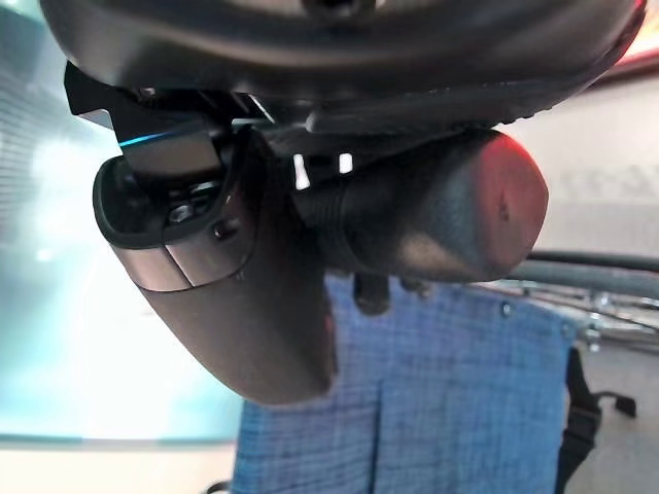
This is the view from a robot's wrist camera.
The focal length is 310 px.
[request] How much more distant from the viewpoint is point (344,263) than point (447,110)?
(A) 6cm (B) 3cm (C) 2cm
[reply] (B) 3cm
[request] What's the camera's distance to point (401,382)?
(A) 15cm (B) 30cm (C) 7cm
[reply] (B) 30cm
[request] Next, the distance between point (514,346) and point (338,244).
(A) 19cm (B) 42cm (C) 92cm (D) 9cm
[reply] (B) 42cm
